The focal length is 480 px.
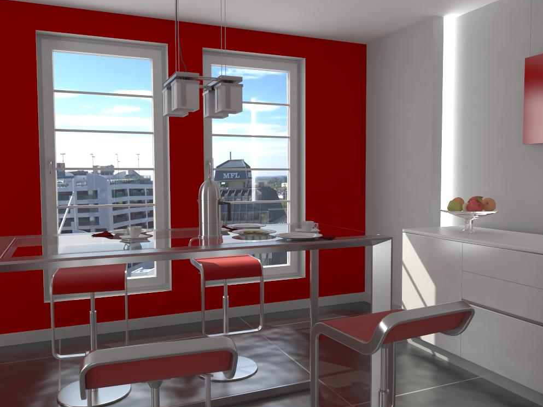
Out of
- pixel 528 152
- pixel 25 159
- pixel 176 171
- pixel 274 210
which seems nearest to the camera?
pixel 528 152

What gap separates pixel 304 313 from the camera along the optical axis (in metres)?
4.52

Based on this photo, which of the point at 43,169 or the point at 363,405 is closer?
the point at 363,405

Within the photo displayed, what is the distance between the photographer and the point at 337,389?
9.57 ft

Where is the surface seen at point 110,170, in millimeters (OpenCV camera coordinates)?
(-1347, -280, 4062)

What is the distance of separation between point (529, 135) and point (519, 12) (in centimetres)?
91

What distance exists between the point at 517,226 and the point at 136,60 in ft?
10.8

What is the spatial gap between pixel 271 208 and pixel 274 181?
27 cm

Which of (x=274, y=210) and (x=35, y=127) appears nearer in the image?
(x=35, y=127)

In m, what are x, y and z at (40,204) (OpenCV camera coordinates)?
(-1.79, 0.00, 3.75)

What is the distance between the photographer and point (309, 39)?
4.60 metres

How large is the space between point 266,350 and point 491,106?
253cm

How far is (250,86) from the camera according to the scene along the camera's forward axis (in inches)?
178

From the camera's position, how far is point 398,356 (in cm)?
344

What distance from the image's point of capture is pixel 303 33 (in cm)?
447

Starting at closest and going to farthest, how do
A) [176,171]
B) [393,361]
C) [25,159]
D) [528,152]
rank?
1. [393,361]
2. [528,152]
3. [25,159]
4. [176,171]

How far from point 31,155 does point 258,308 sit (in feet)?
7.60

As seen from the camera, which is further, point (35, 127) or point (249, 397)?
point (35, 127)

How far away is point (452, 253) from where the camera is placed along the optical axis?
3218 millimetres

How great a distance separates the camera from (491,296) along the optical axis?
2930 millimetres

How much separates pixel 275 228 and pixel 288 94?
7.75 ft

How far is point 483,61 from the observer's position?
149 inches

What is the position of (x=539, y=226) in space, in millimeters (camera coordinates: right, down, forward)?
(1868, 160, 3382)
